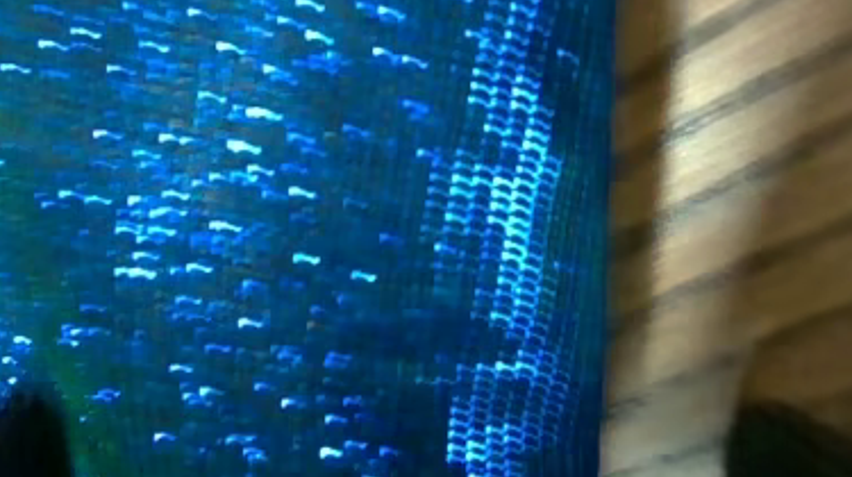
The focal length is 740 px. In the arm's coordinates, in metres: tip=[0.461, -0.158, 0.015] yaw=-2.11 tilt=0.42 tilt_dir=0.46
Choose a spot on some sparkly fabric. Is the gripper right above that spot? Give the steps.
Sparkly fabric: at (142, 28)
Spot straight below the gripper: (413, 405)
Gap right in the picture ≈ -0.039 m
Gap up in the picture ≈ 0.051 m
Picture right, in the arm's axes = (cos(yaw), sin(yaw)) = (cos(-2.11), sin(-2.11)) = (-0.513, -0.858)
Picture up, in the arm's axes = (-sin(yaw), cos(yaw)) = (0.858, -0.513)
Move = gap right · picture right + gap up · picture up = -0.039 · (-0.513, -0.858) + 0.051 · (0.858, -0.513) = (0.064, 0.007) m
Target = tip + move = (0.461, -0.158) + (0.064, 0.007) = (0.525, -0.151) m
Distance to move = √(0.064² + 0.007²) = 0.064 m
Lined up (within 0.02 m)? 0.064 ≥ 0.02, so no
